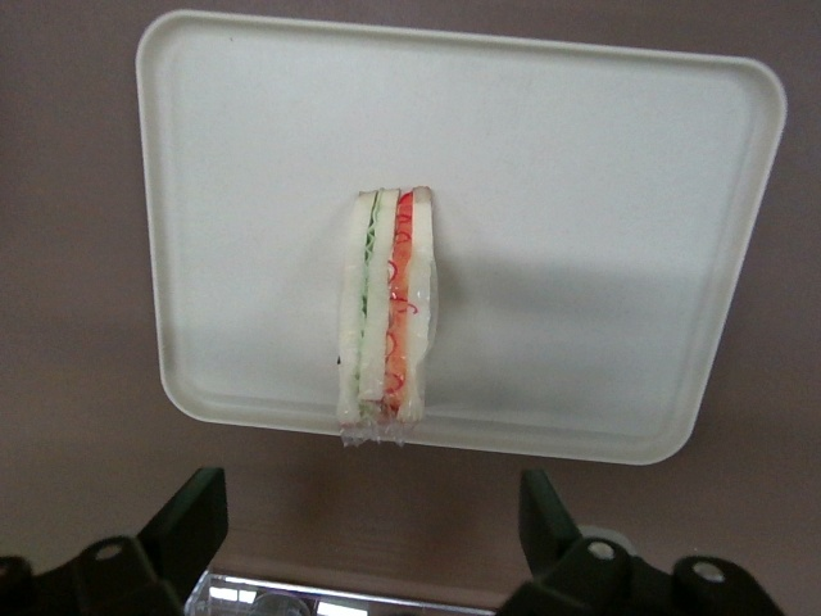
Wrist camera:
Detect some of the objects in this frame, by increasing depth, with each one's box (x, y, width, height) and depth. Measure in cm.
- wrapped sandwich: [337, 187, 98, 256]; 28.3 cm
- white plastic tray: [137, 12, 648, 451]; 30.7 cm

